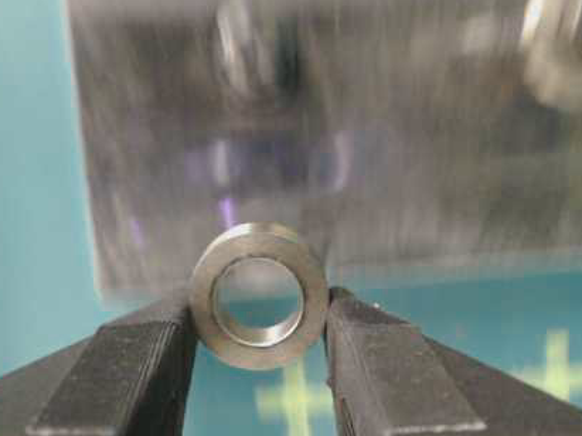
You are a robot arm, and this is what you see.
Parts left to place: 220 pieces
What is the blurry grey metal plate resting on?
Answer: The metal plate is on a teal surface.
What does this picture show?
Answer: A gripper's two dark fingers hold a silver metal ring above a blurry metal plate and a teal surface.
depth of the spot at pixel (518, 426)
Report lengths in centimeters.
Answer: The camera sees the spot at pixel (518, 426) at a depth of 9.0 cm.
Give the depth of the point at (388, 112) relative to the camera. Report lengths in centimeters.
Answer: The point at (388, 112) is at a depth of 22.6 cm.
Could you estimate how far the point at (258, 295) is from the camera in centimeters?
Answer: From where the picture was taken, the point at (258, 295) is about 23.2 cm away.
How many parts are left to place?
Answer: There are 220 pieces left to place.
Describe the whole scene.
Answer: Two dark gripper fingers come in from the bottom of the view with a shiny metal ring between them. Behind it, out of focus, is a reflective grey metal plate with shiny metal parts near its top. The plate lies on a teal surface that has pale yellowish cross-shaped marks.
